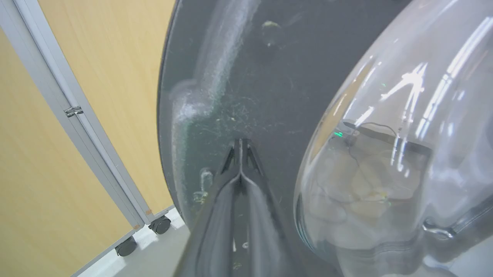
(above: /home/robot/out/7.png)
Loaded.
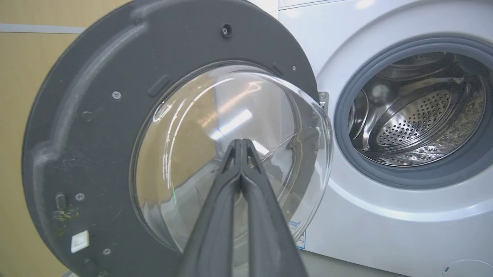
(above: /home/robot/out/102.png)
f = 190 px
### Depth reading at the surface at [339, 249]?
approximately 55.6 centimeters

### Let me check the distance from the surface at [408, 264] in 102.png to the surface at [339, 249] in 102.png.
approximately 18.0 centimeters

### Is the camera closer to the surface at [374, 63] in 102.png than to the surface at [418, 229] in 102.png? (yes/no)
yes

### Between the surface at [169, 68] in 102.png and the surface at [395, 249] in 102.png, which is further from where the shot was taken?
the surface at [395, 249] in 102.png

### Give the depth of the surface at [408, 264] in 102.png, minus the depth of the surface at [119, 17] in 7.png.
13.7 centimeters

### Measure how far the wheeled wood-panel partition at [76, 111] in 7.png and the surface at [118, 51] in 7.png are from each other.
approximately 15.2 centimeters

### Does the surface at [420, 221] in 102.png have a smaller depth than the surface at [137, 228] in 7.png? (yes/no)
yes

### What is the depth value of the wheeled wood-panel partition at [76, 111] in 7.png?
approximately 37.4 centimeters

